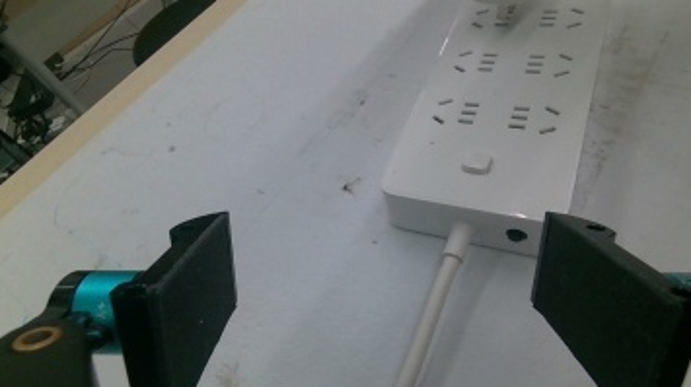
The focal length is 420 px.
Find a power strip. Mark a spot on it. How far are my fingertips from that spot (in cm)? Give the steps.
Where the fingertips would meet: at (382, 261), depth ≈ 11.4 cm
Power strip: at (481, 170), depth ≈ 19.7 cm
Forward = object depth - fingertip depth = 19.7 - 11.4 = 8.3 cm
Right of the fingertips ≈ 5.3 cm
Down from the fingertips ≈ -3.7 cm
Distance = √(forward² + right² + down²) = √(8.3² + 5.3² + (-3.7)²) = 10.5 cm
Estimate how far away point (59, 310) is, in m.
0.08
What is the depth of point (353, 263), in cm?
22.4
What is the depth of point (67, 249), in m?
0.29
